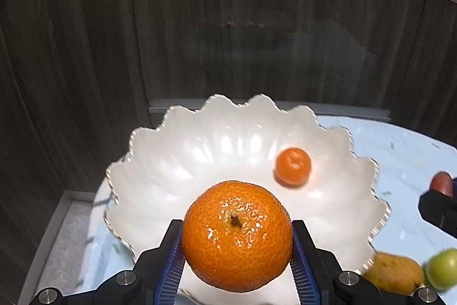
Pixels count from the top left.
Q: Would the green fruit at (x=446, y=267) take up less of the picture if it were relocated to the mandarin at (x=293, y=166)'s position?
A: yes
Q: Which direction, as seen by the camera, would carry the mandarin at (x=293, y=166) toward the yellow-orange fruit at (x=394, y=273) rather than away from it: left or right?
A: right
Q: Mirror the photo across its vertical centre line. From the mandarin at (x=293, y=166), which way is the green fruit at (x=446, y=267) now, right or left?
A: left
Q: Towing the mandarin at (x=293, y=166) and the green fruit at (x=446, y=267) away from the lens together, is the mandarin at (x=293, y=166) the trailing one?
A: no
